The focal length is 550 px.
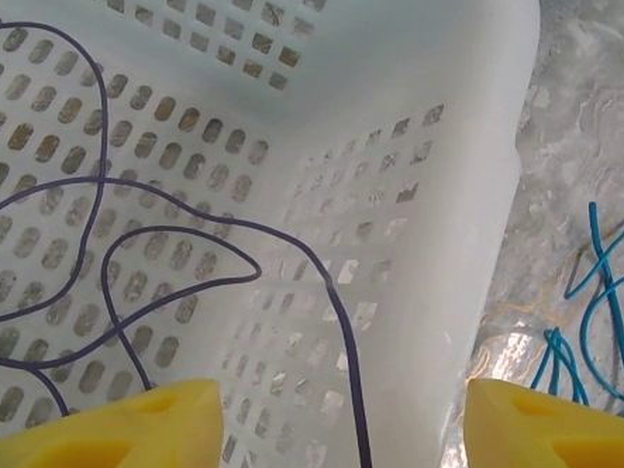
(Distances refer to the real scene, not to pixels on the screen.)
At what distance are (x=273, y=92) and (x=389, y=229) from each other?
0.100 meters

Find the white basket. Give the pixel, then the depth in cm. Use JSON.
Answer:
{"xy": [504, 75], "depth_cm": 12.4}

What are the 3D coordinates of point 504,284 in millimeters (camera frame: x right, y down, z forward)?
(82, 21, 232)

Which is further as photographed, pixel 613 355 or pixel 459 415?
pixel 613 355

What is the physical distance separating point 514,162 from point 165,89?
0.450 feet

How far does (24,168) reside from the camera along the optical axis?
190 mm

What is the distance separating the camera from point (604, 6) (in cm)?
27.0

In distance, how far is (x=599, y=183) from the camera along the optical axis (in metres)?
0.251

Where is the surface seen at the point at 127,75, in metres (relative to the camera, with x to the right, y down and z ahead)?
(-0.068, -0.059, 0.203)

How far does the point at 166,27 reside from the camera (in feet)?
0.616

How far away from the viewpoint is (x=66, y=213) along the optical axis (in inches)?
7.53

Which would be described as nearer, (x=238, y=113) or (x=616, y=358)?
(x=238, y=113)

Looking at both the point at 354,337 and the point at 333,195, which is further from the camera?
the point at 333,195

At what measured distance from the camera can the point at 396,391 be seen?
106 mm

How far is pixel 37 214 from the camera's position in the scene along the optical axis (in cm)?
18.9

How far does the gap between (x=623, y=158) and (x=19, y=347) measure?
265 mm

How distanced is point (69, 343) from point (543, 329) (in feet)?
0.602

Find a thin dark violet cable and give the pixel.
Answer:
(102,179)

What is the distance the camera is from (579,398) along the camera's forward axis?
230 millimetres
